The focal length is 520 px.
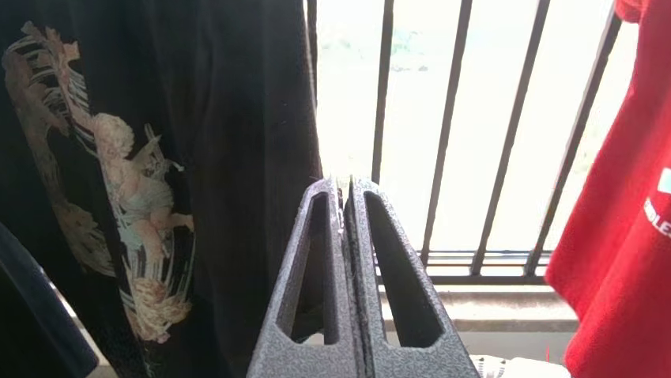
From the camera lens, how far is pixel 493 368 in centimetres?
101.3

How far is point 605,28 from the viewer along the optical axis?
969mm

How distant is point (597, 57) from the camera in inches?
39.76

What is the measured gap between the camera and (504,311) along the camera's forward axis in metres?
1.23

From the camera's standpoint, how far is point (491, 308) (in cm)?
124.1
